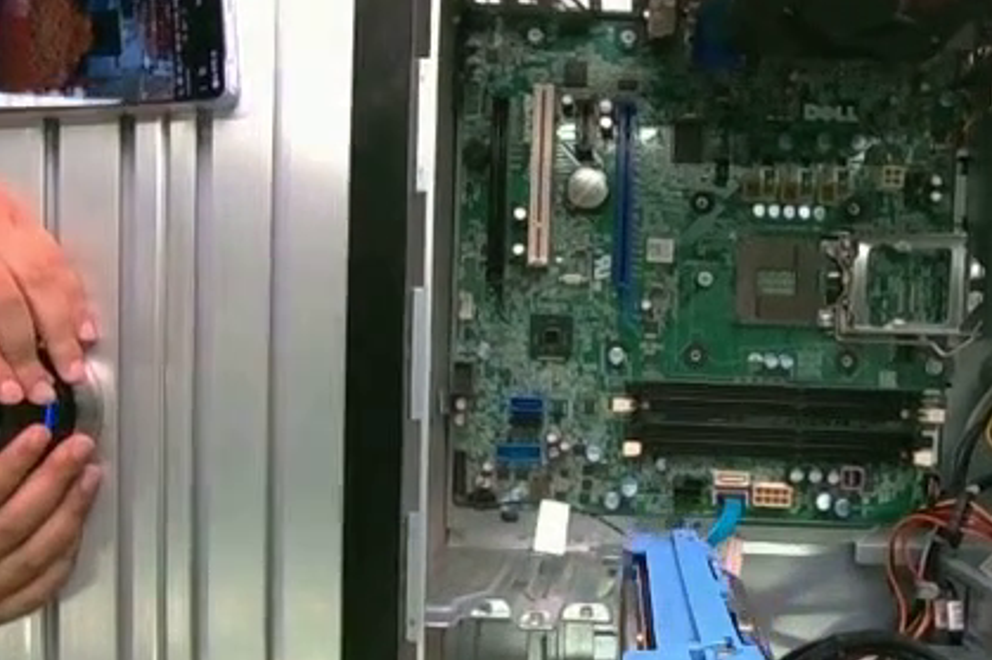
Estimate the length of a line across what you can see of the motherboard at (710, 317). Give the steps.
Real span ≈ 22.5 cm
Opposite edges: (704, 513), (720, 50)
Apparent span = √((720 - 704)² + (513 - 50)²) = 463 px
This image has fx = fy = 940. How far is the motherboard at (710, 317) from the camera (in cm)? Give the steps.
Depth = focal length × real span / apparent span = 940 × 22.5 / 463 = 45.7 cm
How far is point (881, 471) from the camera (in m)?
0.464
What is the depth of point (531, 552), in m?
0.456
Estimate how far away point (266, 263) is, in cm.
48.1
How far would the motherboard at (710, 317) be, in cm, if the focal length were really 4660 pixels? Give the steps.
Depth = focal length × real span / apparent span = 4660 × 22.5 / 463 = 226.5 cm
